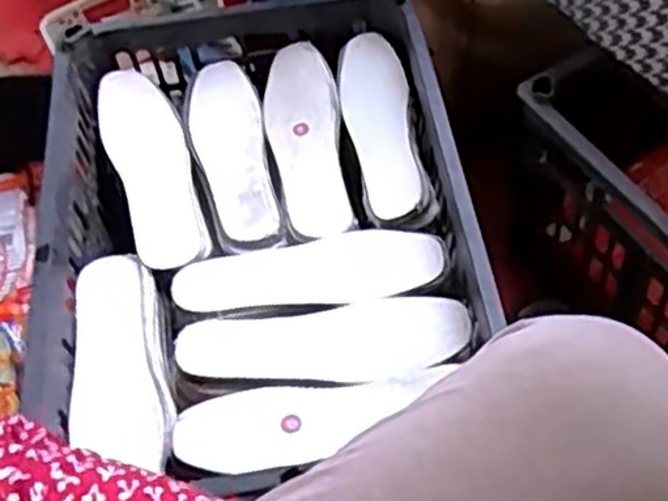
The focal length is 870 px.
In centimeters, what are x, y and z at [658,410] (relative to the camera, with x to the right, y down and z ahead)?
(15.1, 7.4, 39.8)

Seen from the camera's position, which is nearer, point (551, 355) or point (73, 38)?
point (551, 355)

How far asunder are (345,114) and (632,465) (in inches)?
20.49

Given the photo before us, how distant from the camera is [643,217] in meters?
0.70

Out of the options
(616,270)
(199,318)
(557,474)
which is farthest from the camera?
(616,270)

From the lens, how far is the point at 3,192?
1051mm

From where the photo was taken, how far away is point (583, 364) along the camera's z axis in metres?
0.40

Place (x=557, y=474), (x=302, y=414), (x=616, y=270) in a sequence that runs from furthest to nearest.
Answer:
(x=616, y=270) → (x=302, y=414) → (x=557, y=474)

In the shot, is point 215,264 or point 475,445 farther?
point 215,264

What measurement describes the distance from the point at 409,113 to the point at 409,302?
20.8 cm

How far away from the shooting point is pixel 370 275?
2.380 feet

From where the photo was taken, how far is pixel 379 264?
0.73m

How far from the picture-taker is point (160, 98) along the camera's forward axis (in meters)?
0.88

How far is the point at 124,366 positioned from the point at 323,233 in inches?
7.78

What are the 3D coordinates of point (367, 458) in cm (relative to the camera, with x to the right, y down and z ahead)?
(1.7, 9.9, 41.8)

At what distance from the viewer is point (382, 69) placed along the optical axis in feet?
2.77

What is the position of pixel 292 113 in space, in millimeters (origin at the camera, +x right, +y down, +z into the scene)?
(-40, -133, 842)

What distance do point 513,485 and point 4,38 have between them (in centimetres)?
117.4

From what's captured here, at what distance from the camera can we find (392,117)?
812mm

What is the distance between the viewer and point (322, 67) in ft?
2.84

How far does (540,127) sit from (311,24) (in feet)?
0.83

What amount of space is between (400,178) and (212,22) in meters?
0.25

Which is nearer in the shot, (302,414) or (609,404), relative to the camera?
(609,404)
